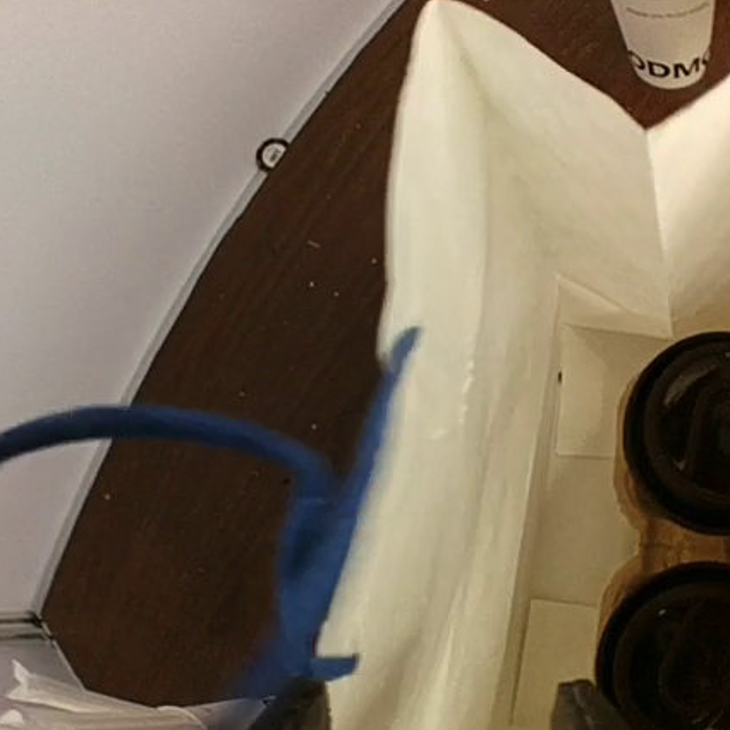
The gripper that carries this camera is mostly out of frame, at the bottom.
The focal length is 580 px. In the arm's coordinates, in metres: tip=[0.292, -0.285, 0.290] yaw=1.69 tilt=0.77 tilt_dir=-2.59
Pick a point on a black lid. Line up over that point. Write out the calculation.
Black lid: pixel (720, 418)
Spot straight below the gripper: (607, 599)
Offset right in the picture ≈ 0.065 m
Offset up in the picture ≈ 0.080 m
Picture right, in the arm's axes = (cos(yaw), sin(yaw)) = (cos(1.69), sin(1.69)) = (-0.119, 0.993)
Picture up, in the arm's axes = (-sin(yaw), cos(yaw)) = (-0.993, -0.119)
Move = offset right × picture right + offset up × picture up = 0.065 × (-0.119, 0.993) + 0.080 × (-0.993, -0.119) = (-0.087, 0.055) m
Target = tip + move = (0.292, -0.285) + (-0.087, 0.055) = (0.205, -0.230) m
Length of the move = √((-0.087)² + 0.055²) = 0.103 m
Lined up before moving (within 0.02 m)? 0.103 ≥ 0.02, so no
